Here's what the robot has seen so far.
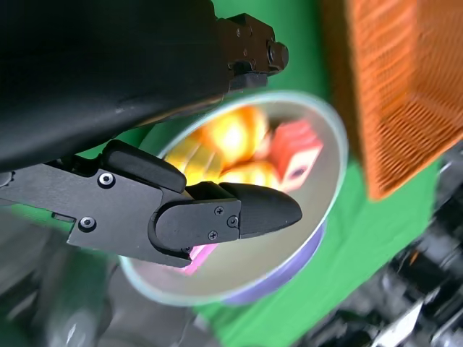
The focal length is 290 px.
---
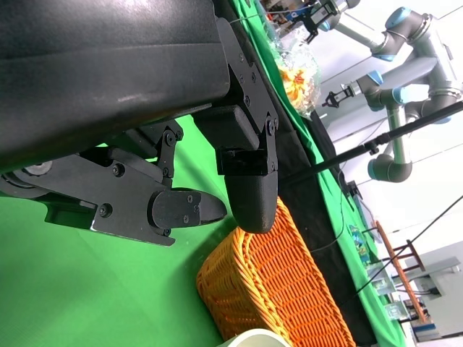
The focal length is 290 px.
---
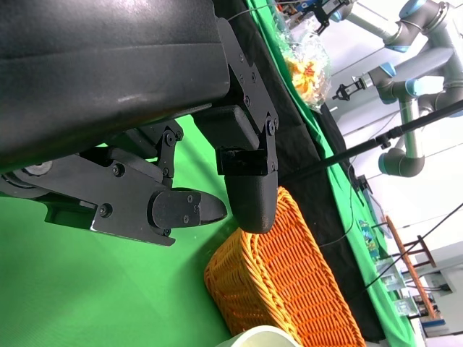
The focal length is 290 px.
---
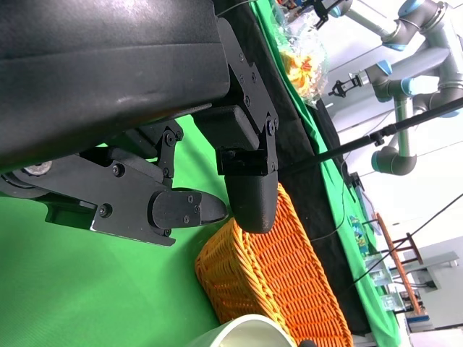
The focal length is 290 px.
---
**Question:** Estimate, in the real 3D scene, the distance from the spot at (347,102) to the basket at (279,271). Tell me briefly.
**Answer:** Approximately 115.3 cm.

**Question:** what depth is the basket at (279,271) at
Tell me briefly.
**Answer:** Around 43.0 cm.

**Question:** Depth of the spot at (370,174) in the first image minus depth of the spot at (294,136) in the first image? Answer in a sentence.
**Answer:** The gap is 6.0 cm.

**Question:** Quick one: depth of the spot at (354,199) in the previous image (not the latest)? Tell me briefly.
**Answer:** Somewhere near 97.8 cm.

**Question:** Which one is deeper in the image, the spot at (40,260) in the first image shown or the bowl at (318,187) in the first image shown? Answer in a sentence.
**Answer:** The spot at (40,260) in the first image shown is deeper.

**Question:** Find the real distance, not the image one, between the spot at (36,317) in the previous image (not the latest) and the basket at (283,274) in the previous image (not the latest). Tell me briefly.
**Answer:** Somewhere around 32.5 cm.

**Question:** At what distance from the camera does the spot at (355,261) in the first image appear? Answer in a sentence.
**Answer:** That's 65.9 cm.

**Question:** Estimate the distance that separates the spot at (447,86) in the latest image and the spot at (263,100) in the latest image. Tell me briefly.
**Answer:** Roughly 151.0 cm.

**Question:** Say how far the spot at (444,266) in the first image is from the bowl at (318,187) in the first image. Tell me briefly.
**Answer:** ~268.1 cm

